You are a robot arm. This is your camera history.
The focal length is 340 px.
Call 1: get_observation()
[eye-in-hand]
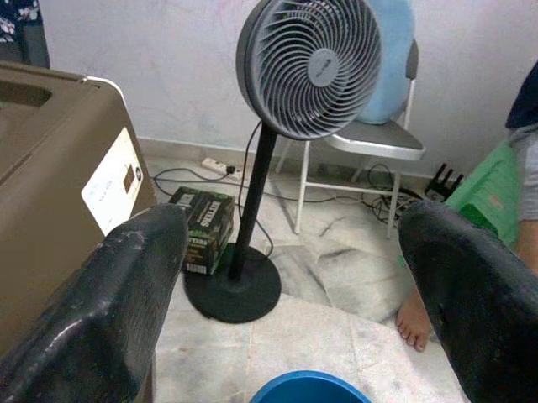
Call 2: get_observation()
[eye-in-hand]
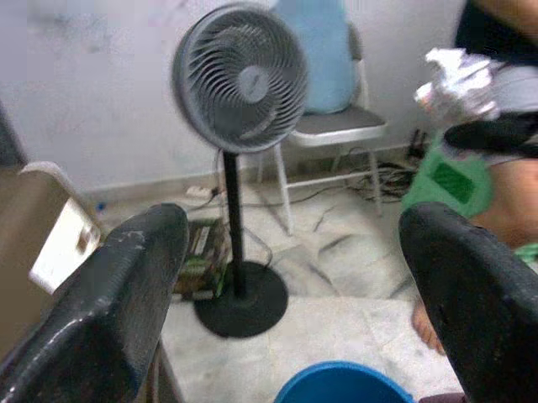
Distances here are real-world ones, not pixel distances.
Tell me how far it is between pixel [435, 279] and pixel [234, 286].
Straight line: 0.964 m.
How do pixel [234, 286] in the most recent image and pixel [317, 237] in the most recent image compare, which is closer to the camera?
That's pixel [234, 286] in the most recent image.
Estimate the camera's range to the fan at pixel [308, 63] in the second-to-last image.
It's 0.546 m away.
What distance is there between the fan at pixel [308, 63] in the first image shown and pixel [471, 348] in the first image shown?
Roughly 0.542 m.
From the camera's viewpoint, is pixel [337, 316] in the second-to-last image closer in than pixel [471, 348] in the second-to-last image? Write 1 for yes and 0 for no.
0
